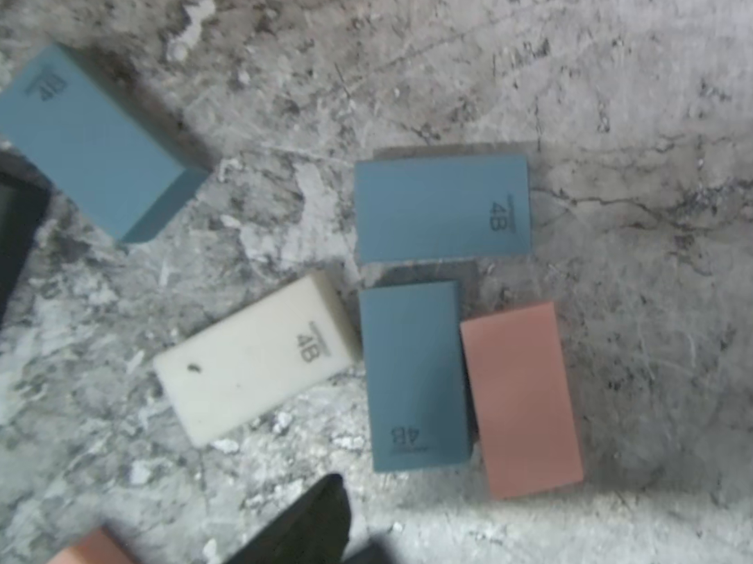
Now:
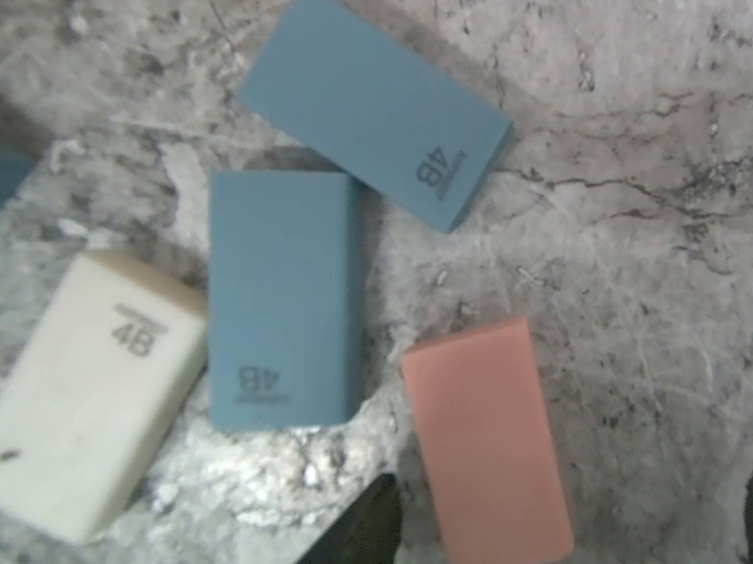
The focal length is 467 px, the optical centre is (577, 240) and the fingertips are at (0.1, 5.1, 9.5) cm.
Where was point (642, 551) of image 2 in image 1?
[637, 490]
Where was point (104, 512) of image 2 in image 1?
[239, 431]
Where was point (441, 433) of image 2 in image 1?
[487, 383]
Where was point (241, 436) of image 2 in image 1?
[340, 382]
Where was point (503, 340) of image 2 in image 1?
[534, 317]
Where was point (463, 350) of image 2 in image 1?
[504, 323]
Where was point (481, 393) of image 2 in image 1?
[518, 354]
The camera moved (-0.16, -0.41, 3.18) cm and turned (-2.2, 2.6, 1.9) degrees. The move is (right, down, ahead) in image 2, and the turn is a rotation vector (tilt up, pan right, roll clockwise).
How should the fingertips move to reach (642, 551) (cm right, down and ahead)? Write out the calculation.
Same point in image 1: (637, 490)
Lens distortion: small
With the camera's turn undone = (637, 490) rotated by (2.2, -2.6, -1.9) degrees = (622, 464)
Disparity in y = 464 - 551 = -87 px
Pixels from centre = 464 - 240 = 224 px
Depth = (focal length * move down - pixels from centre * move ahead) / disparity = (467 * (-0.41) - 224 * 3.18) / (-87) = (-191.47 - 712.32) / (-87) = -903.79 / (-87) = 10.4 cm
Right of the camera: about 1.5 cm
Down from the camera: about 6.5 cm
Offset = (right, down, depth) - fingertips = (1.5, 6.5, 10.4) - (0.1, 5.1, 9.5) = (1.4, 1.4, 0.9) cm
Would closing now pinch that exact spot? maybe
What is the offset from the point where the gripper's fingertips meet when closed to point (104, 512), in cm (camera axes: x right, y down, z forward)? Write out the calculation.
Same point in image 1: (239, 431)
Lens distortion: small
With the camera's turn undone = (239, 431) rotated by (2.2, -2.6, -1.9) degrees = (218, 428)
Disparity in x = 218 - 104 = 114 px
Pixels from centre = 218 - 577 = -359 px
Depth = (focal length * move right - pixels from centre * move ahead) / disparity = (467 * (-0.16) - (-359) * 3.18) / 114 = (-74.72 - (-1141.62)) / 114 = 1066.9 / 114 = 9.4 cm
Right of the camera: about -9.5 cm
Down from the camera: about 5.1 cm
Offset = (right, down, depth) - fingertips = (-9.5, 5.1, 9.4) - (0.1, 5.1, 9.5) = (-9.6, 0.0, -0.1) cm
Would closing now pinch that exact spot? no
